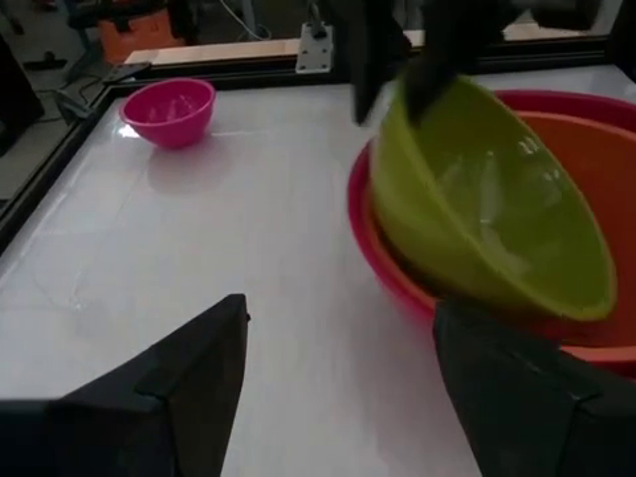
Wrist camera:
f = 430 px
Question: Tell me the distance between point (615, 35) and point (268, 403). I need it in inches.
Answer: 25.6 inches

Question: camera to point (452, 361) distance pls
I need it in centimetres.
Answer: 9.6 centimetres

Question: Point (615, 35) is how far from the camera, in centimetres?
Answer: 58.4 centimetres

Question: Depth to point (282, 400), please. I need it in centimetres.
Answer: 30.3 centimetres

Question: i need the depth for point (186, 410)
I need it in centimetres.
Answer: 6.3 centimetres

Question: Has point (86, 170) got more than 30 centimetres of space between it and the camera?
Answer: yes

